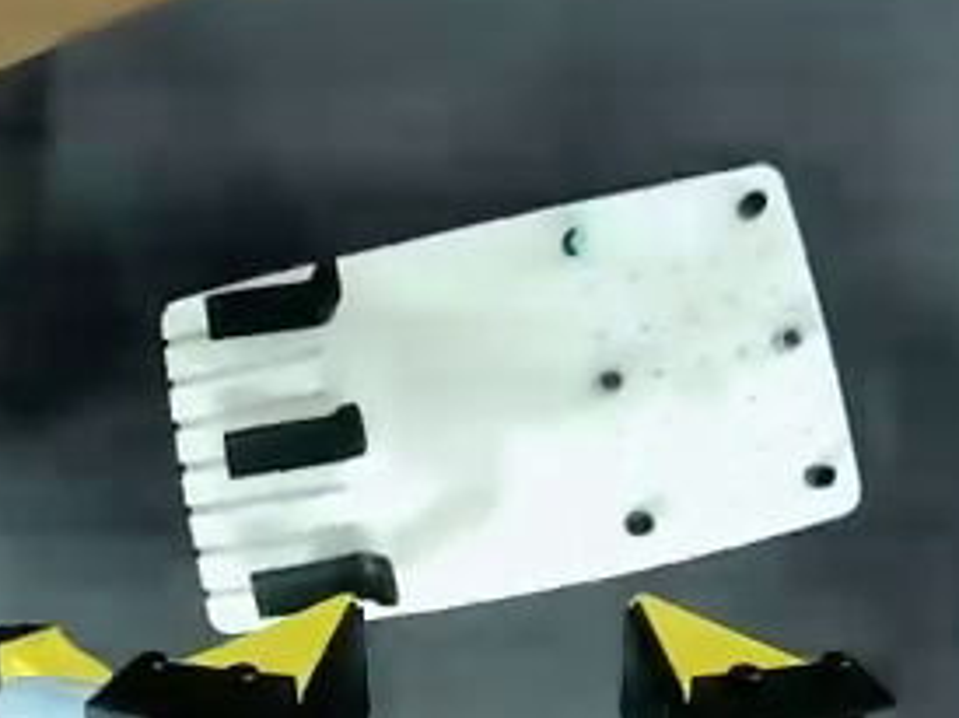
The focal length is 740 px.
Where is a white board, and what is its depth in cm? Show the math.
Location: (596, 387)
Opposite edges: (466, 231), (544, 591)
Size in pixels = sqrt((544 - 466)**2 + (591 - 231)**2) = 368 px
True size ~ 15.9 cm
Depth = focal length * true size / size in pixels = 740 * 15.9 / 368 = 32.0 cm
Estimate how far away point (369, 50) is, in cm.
35.1
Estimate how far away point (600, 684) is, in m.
0.30
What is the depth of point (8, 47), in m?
1.24
